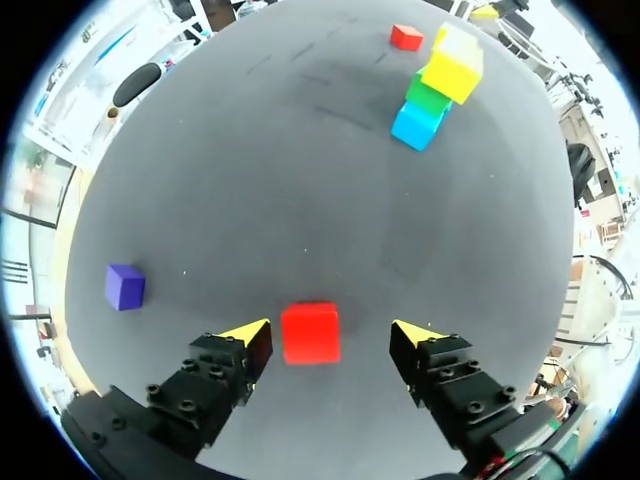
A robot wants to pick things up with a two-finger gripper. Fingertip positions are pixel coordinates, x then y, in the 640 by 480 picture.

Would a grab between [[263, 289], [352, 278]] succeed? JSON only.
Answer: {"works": false, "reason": "slips"}

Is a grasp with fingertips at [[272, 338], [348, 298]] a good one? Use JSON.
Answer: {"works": true}

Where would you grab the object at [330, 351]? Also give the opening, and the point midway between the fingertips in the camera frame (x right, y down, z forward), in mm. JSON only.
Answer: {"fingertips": [[272, 327], [353, 326]], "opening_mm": 52, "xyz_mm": [-11, 53, 126]}

